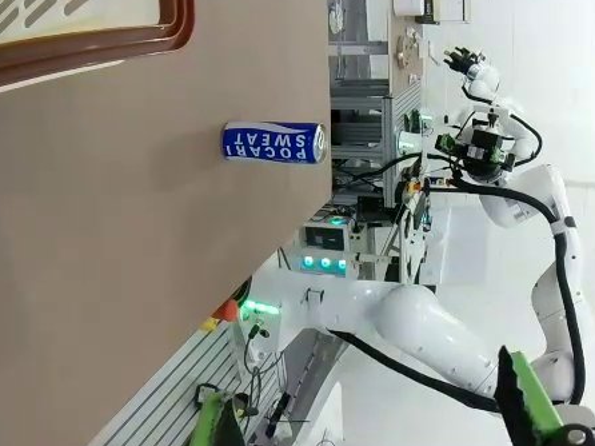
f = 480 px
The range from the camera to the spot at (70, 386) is 402 mm.
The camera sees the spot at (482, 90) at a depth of 2337 mm.
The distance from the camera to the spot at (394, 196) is 2616 mm.
